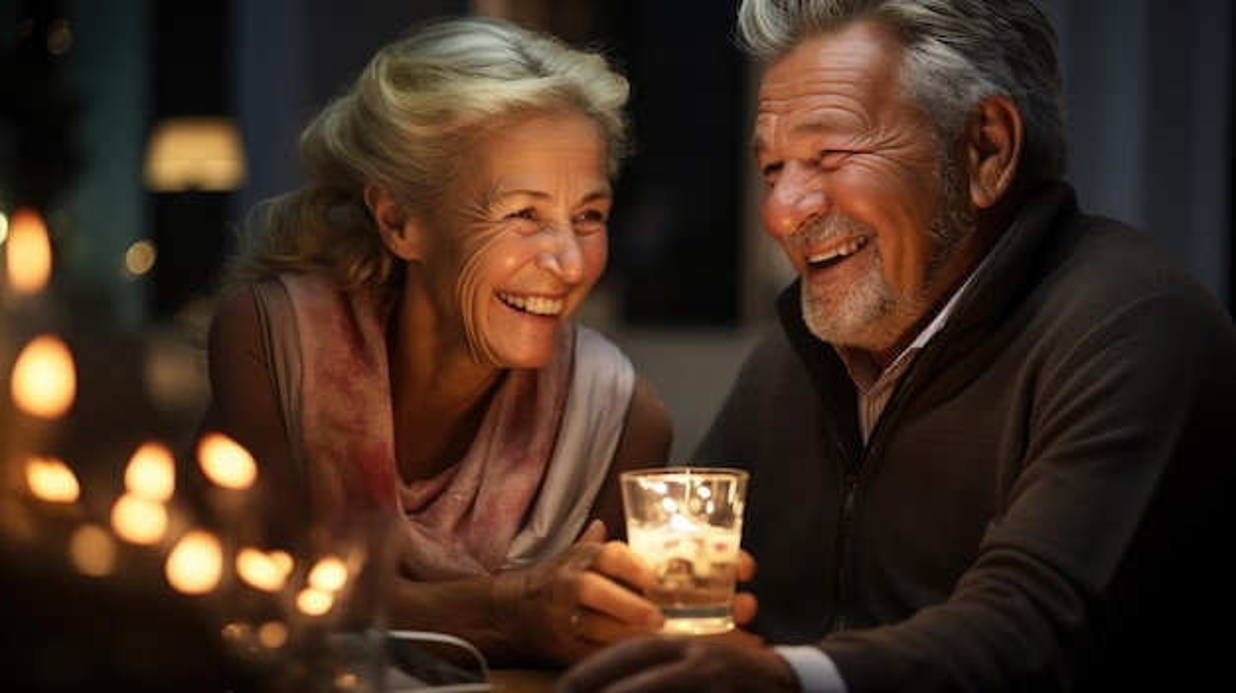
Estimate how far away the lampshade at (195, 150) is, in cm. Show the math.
Opposite edges: (145, 157), (245, 157)
Actual size ≈ 38.6 cm
Apparent size = 245 - 145 = 100 px
Focal length ≈ 1570 px
Depth = focal length × actual size / apparent size = 1570 × 38.6 / 100 = 606.0 cm
